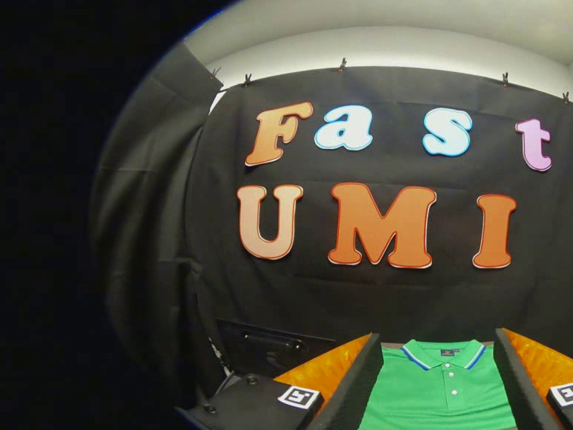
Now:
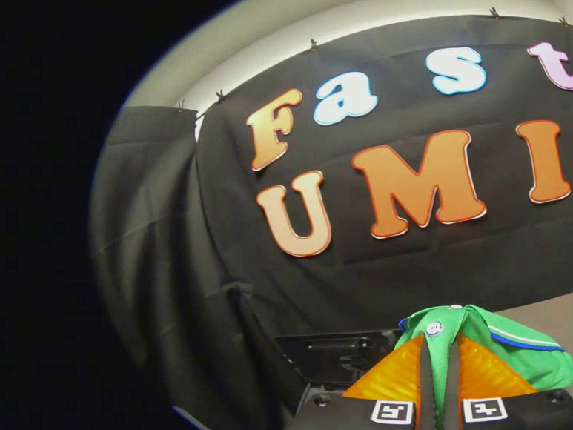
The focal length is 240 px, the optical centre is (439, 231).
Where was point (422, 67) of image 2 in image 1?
[420, 122]
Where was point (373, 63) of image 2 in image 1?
[382, 104]
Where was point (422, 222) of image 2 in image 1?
[374, 260]
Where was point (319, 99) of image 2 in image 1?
[324, 122]
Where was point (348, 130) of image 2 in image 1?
[337, 160]
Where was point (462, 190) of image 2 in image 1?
[415, 242]
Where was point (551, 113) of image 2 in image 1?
[512, 190]
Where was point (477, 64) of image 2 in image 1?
[466, 130]
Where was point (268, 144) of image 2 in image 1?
[267, 145]
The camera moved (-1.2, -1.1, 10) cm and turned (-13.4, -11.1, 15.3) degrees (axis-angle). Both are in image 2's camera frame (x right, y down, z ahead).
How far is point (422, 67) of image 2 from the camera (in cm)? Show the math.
In image 1: (420, 122)
Lens distortion: too large to triangulate
Depth by eye ≈ 64.6 cm
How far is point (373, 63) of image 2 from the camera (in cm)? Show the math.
In image 1: (382, 104)
Lens distortion: too large to triangulate
Depth by eye ≈ 63.9 cm
